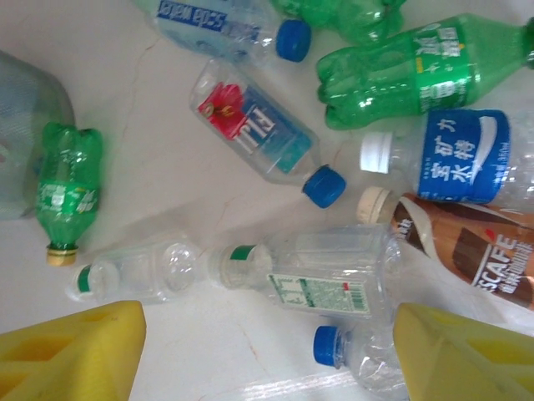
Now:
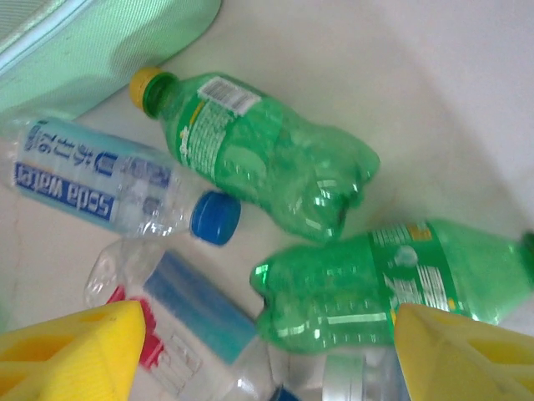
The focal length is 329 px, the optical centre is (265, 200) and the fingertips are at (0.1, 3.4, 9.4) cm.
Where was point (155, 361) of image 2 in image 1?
[238, 132]
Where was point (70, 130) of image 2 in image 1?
out of view
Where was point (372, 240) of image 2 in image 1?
[410, 34]
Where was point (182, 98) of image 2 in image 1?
out of view
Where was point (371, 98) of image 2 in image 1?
out of view
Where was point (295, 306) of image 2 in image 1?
[347, 82]
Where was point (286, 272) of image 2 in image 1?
[342, 58]
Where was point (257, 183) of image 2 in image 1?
[328, 4]
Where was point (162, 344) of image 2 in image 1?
[244, 119]
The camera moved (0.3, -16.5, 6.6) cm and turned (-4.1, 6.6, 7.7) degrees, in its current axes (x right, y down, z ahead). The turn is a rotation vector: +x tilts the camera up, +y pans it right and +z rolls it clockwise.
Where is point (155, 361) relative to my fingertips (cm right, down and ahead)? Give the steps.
Match in image 1: (238, 132)
Lens distortion: small
Without the rotation = (238, 132) rotated by (4.1, -6.6, -7.7) degrees = (188, 113)
Disparity in y = 113 − 361 = -248 px
Pixels from centre = 113 − 200 = -87 px
Depth = (focal length × move down − pixels from centre × move ahead) / disparity = (329 × (-16.5) − (-87) × 6.6) / (-248) = (-5428.5 − (-574.2)) / (-248) = -4854.3 / (-248) = 19.6 cm
Right of the camera = (x − centre x) × depth / focal length = (155 − 265) × 19.6 / 329 = -6.6 cm
Down from the camera = (y − centre y) × depth / focal length = (361 − 200) × 19.6 / 329 = 9.6 cm
From the fingertips = (right, down, depth) − fingertips = (-6.6, 9.6, 19.6) − (0.1, 3.4, 9.4) = (-6.7, 6.2, 10.2) cm
Between the fingers? no
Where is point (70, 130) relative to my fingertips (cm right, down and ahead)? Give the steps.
Match in image 1: out of view, so can't triangulate
Estimated depth ≈ 20.2 cm
Right of the camera = (x − centre x) × depth / focal length = (70 − 265) × 20.2 / 329 = -12.0 cm
Down from the camera = (y − centre y) × depth / focal length = (130 − 200) × 20.2 / 329 = -4.3 cm
From the fingertips = (right, down, depth) − fingertips = (-12.0, -4.3, 20.2) − (0.1, 3.4, 9.4) = (-12.1, -7.7, 10.8) cm
Between the fingers? no
